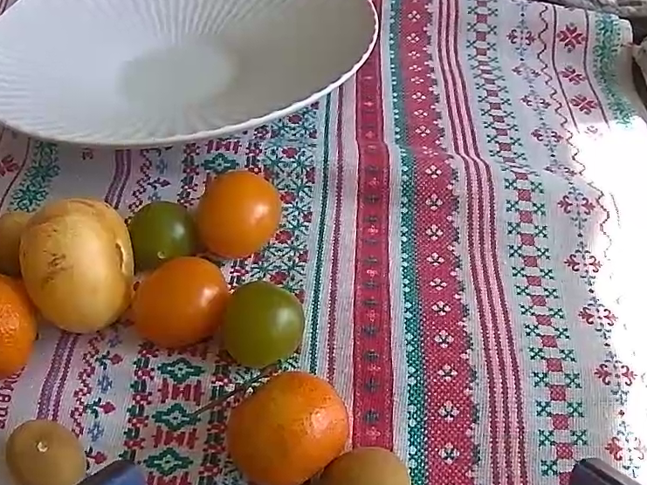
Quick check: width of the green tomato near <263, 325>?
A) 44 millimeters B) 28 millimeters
B)

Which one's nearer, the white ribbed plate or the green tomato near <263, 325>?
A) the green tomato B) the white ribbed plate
A)

